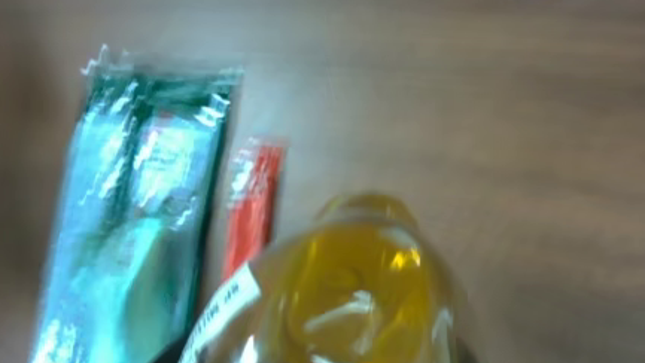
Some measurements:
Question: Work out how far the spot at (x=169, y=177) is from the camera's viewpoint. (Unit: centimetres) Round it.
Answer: 36cm.

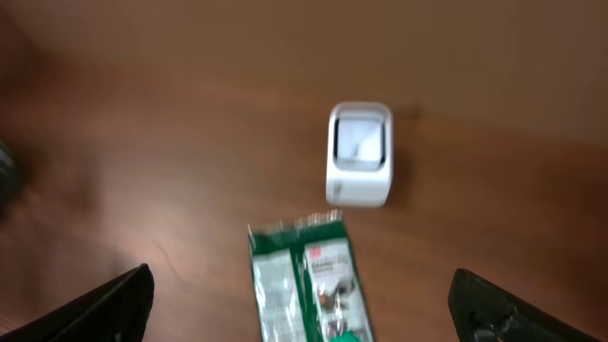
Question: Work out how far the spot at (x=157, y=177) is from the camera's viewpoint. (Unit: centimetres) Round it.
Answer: 51cm.

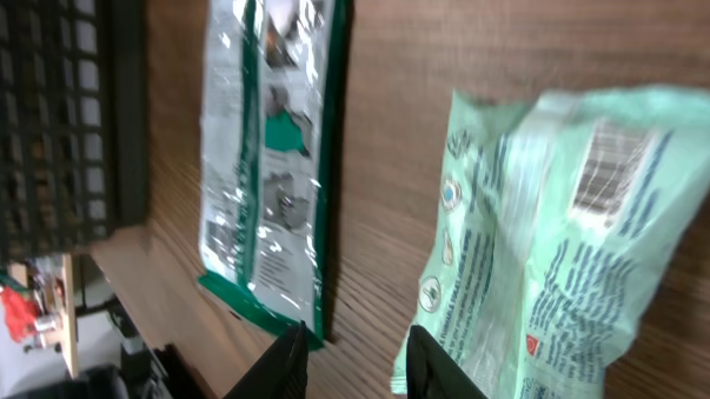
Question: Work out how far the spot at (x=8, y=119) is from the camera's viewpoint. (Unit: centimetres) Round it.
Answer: 34cm.

